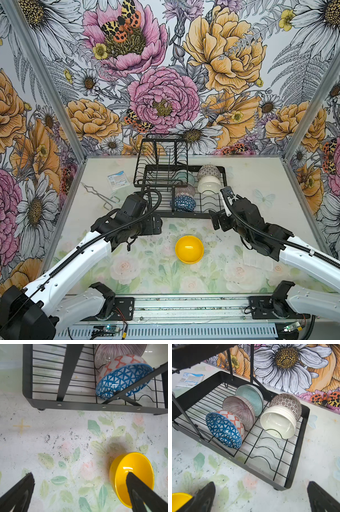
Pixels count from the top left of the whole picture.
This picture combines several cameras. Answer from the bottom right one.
According to the wrist camera, the teal ringed bowl at (x=252, y=397) sits relative to the claw's center line at 4.0 centimetres up.
The gripper's vertical error to the pink radial-lined bowl at (x=239, y=409), expressed in its own frame, is 0.7 centimetres up.
The lateral shift required before the jaws line up with the black-and-white geometric bowl at (x=287, y=401) is 8.1 centimetres right.
The horizontal offset in the image from the tool tip to the cream bowl at (x=278, y=425) is 6.1 centimetres right.
According to the wrist camera, the black-and-white geometric bowl at (x=287, y=401) sits relative to the claw's center line at 3.8 centimetres up.
The distance separating the blue triangle bowl at (x=223, y=430) from the fingertips is 25.3 centimetres.
Relative to my fingers, the pink radial-lined bowl at (x=239, y=409) is on my left.
